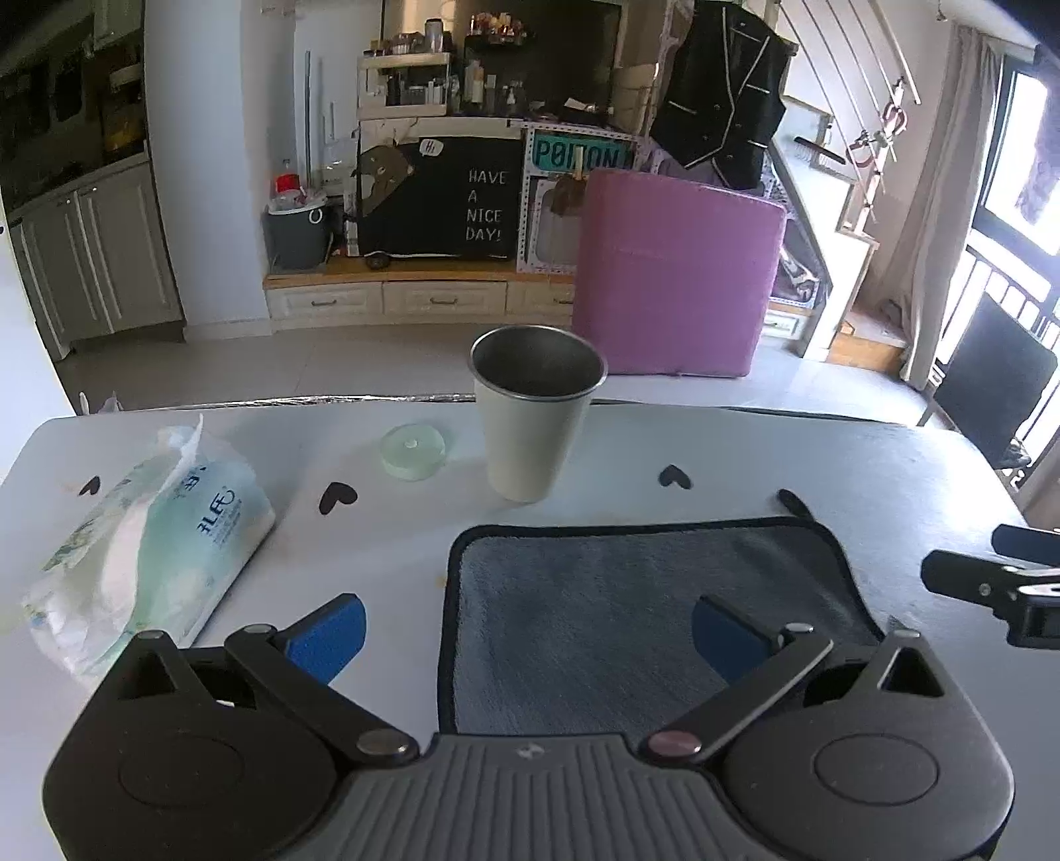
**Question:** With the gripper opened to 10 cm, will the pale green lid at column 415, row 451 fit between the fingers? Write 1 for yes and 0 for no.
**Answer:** 1

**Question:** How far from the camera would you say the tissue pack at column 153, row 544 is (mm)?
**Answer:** 217

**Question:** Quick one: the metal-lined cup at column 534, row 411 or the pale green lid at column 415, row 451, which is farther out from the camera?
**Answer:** pale green lid

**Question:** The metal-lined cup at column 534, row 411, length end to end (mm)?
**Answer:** 106

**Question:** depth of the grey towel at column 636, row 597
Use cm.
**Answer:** 29.7

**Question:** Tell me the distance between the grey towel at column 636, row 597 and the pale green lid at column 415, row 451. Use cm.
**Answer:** 19.0

